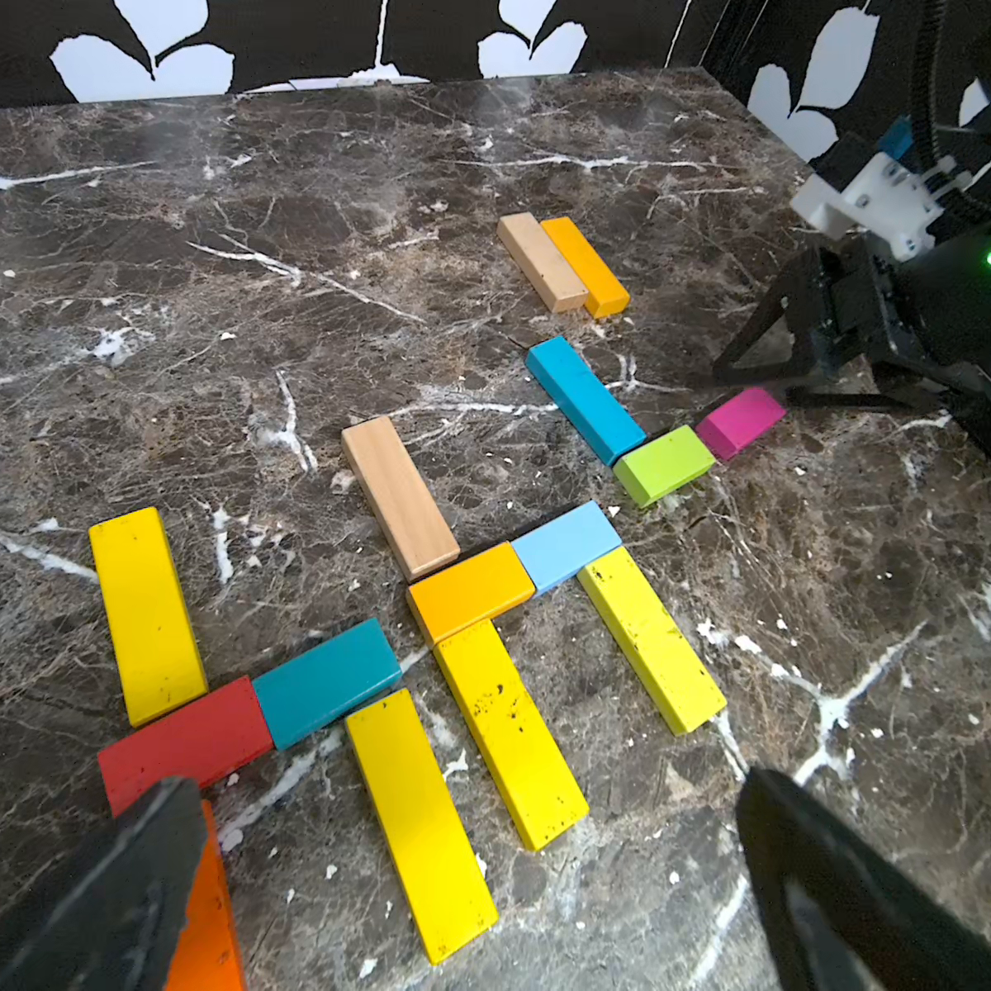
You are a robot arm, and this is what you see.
What is the remaining forward travel for the fingers to reach the orange block at (205, 926) in mm? Answer: 48 mm
Do I correct left or right to get aligned with the pink block at (742, 419)? Answer: right
In image space from the wrist cam, does the gripper go up or down toward the orange block at (205, 926)? Answer: down
How far does the hand have to reach forward to get level with the pink block at (742, 419) in mm? Answer: 283 mm
